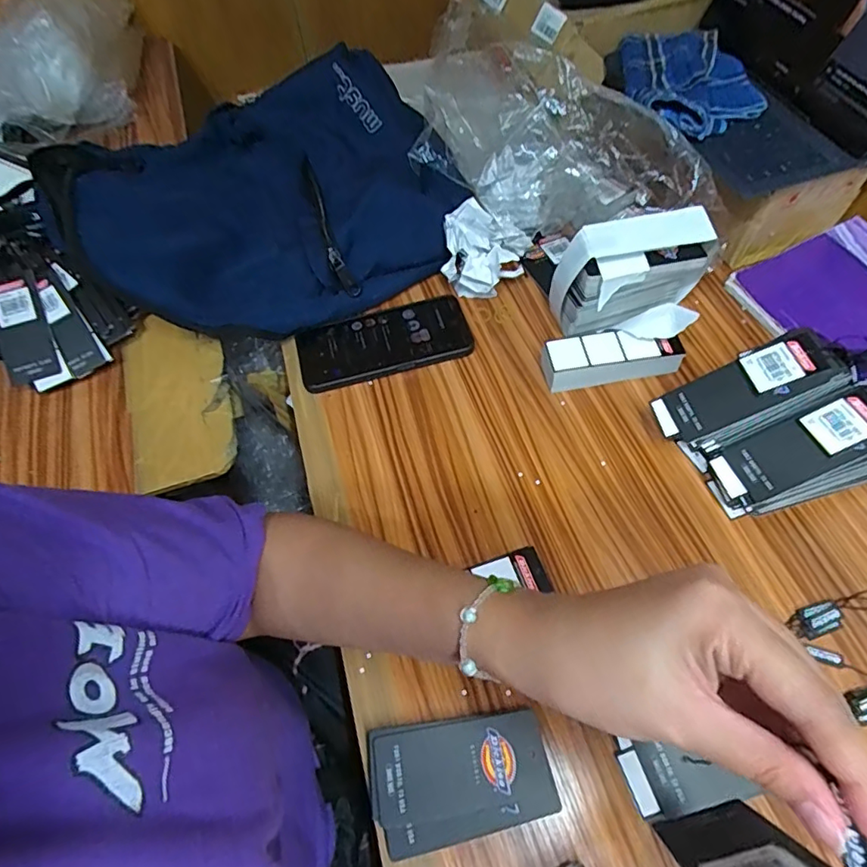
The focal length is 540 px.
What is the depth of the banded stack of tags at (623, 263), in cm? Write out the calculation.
Opposite edges: (550, 284), (718, 251)
True span across the view ≈ 16.1 cm
Apparent span = sqrt((718 - 550)^2 + (284 - 251)^2) = 171 px
Depth = focal length * true span / apparent span = 540 * 16.1 / 171 = 50.8 cm
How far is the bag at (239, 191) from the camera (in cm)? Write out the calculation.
Opposite edges: (57, 248), (422, 117)
True span across the view ≈ 42.4 cm
Apparent span = sqrt((422 - 57)^2 + (248 - 117)^2) = 388 px
Depth = focal length * true span / apparent span = 540 * 42.4 / 388 = 59.0 cm
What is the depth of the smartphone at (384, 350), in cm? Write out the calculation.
Opposite edges: (299, 365), (467, 322)
True span across the view ≈ 17.3 cm
Apparent span = sqrt((467 - 299)^2 + (365 - 322)^2) = 173 px
Depth = focal length * true span / apparent span = 540 * 17.3 / 173 = 54.0 cm
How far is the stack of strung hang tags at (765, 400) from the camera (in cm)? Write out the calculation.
Opposite edges: (671, 440), (839, 348)
True span across the view ≈ 15.6 cm
Apparent span = sqrt((839 - 671)^2 + (440 - 348)^2) = 192 px
Depth = focal length * true span / apparent span = 540 * 15.6 / 192 = 43.9 cm
